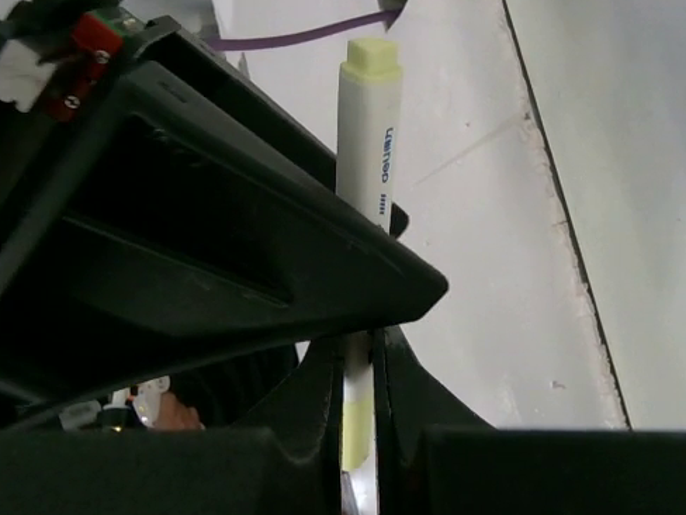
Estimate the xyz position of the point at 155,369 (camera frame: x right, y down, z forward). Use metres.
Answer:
(-0.039, 0.023, 0.118)

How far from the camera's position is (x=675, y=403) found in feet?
0.881

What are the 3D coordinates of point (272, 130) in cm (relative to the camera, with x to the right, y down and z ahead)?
(-1.8, -3.3, 14.5)

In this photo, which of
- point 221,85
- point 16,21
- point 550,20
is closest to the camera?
point 16,21

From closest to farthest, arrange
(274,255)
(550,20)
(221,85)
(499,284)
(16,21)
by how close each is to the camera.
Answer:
(16,21) < (274,255) < (221,85) < (550,20) < (499,284)

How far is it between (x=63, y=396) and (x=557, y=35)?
11.38 inches

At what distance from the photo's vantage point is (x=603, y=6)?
261 millimetres

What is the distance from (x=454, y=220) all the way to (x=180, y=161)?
1.078 ft

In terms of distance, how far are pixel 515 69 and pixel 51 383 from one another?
0.295m

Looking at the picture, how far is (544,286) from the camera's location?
332 mm

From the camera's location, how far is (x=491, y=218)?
1.203 ft

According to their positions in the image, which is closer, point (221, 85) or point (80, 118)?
point (80, 118)

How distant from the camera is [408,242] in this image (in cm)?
47.7

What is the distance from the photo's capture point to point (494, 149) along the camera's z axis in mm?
351

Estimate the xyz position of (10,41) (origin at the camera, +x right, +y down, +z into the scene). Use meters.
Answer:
(-0.050, -0.033, 0.085)

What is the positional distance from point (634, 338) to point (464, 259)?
0.144 metres

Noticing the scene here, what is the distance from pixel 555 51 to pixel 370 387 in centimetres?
23.3

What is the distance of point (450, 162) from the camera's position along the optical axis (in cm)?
39.7

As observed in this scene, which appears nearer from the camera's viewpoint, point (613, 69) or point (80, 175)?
point (80, 175)

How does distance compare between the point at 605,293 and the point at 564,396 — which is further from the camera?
the point at 564,396

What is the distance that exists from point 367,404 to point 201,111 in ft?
0.313

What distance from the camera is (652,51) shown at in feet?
0.796

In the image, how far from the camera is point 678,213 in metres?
0.247
